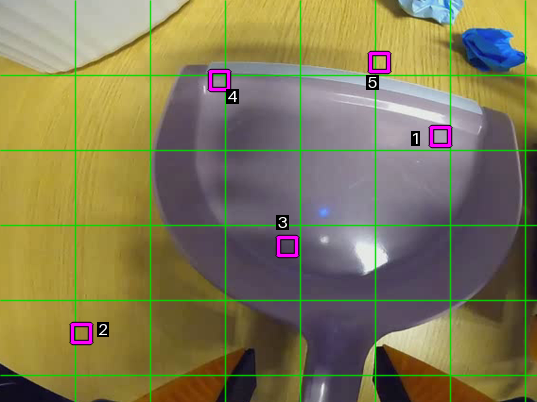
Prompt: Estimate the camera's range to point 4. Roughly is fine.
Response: 186 millimeters

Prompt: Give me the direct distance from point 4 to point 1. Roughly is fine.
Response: 150 millimeters

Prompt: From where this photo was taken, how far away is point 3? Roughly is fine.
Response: 169 millimeters

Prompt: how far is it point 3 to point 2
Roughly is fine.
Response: 179 millimeters

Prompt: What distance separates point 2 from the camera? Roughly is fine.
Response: 180 millimeters

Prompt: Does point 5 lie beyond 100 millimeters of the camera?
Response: Yes

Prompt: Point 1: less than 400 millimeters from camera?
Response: Yes

